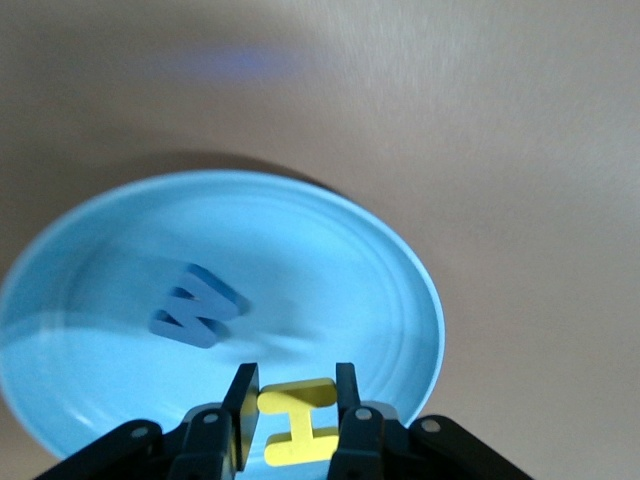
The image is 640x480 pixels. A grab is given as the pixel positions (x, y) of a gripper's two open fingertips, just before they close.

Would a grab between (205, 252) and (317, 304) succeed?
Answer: No

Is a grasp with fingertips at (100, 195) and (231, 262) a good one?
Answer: No

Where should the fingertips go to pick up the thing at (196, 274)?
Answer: [[143, 282], [247, 332]]

